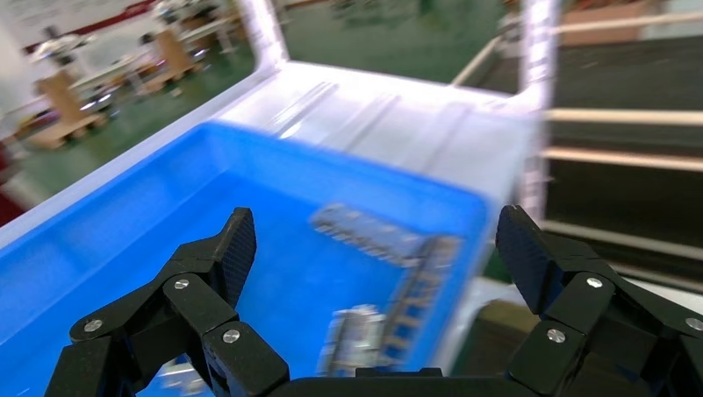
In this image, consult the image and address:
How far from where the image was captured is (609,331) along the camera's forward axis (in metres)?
0.10

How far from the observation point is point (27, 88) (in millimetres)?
3616

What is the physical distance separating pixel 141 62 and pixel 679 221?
443.8 centimetres

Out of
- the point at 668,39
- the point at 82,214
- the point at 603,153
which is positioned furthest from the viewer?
the point at 668,39

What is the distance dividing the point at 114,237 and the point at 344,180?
25.6 centimetres

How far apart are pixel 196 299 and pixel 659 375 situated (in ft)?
0.39

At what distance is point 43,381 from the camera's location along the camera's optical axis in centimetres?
31.7

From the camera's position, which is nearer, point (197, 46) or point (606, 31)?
point (606, 31)

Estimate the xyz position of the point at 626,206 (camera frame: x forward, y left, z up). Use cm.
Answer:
(117.7, -85.6, -2.5)

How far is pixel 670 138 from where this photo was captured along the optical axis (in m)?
0.89

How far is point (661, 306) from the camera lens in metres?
0.10

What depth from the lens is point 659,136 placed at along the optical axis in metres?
0.90

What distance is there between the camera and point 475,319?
0.31 m

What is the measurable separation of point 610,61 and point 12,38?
457.7 centimetres

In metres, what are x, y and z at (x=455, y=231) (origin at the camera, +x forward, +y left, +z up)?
(0.344, -0.094, -0.030)

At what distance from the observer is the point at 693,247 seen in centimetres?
103.4

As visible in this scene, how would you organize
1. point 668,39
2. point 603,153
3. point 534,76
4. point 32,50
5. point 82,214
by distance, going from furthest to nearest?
point 32,50 → point 668,39 → point 603,153 → point 534,76 → point 82,214

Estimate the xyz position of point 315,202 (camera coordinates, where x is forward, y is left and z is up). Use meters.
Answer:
(0.437, 0.041, -0.004)

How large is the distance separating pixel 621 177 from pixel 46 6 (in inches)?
183.97

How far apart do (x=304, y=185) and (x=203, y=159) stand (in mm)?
144

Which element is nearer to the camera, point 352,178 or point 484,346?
point 484,346

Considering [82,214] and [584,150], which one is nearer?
[82,214]

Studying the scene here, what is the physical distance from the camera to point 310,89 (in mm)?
676
